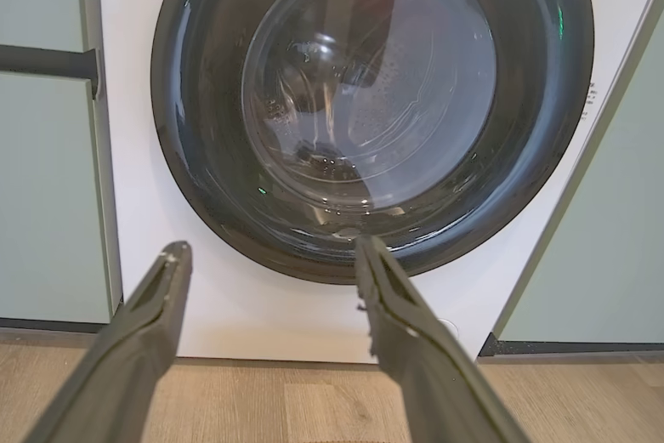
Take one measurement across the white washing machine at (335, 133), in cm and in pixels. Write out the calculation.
True span ≈ 59.4 cm
Edges: (110, 133), (589, 133)
Span in pixels = 589 - 110 = 479 px
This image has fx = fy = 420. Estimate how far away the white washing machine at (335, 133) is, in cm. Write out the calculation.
Distance = focal length * true span / span in pixels = 420 * 59.4 / 479 = 52.1 cm
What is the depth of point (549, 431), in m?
0.674
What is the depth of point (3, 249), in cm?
57.3
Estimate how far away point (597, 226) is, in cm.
62.3
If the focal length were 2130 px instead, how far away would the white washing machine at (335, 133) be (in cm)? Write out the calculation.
Distance = focal length * true span / span in pixels = 2130 * 59.4 / 479 = 264.1 cm
